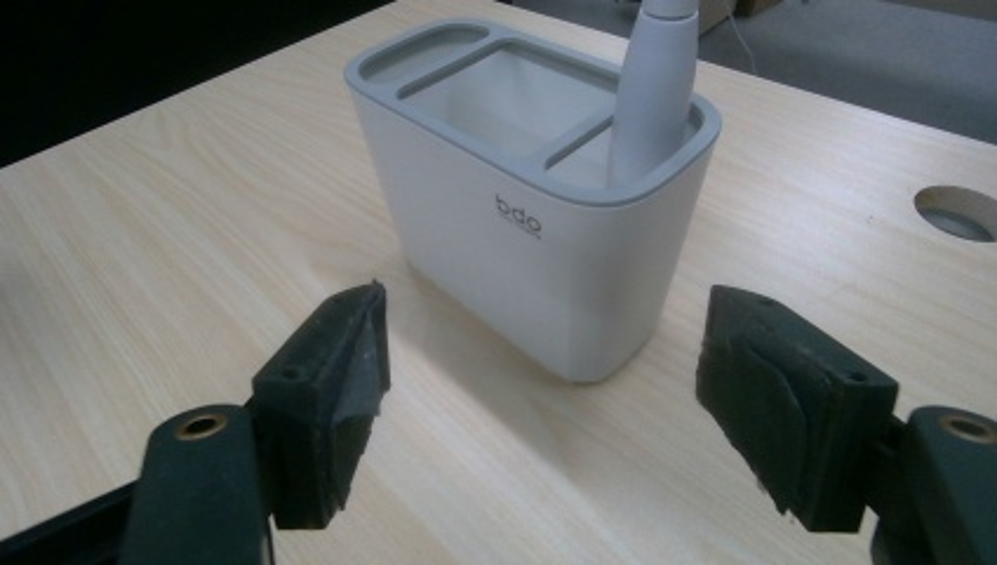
Estimate how far from the lens the toothbrush handle is.
Answer: Roughly 0.157 m
Estimate how far from the lens the holder is.
Answer: Roughly 0.180 m
how wide the holder is?
Answer: Roughly 0.141 m
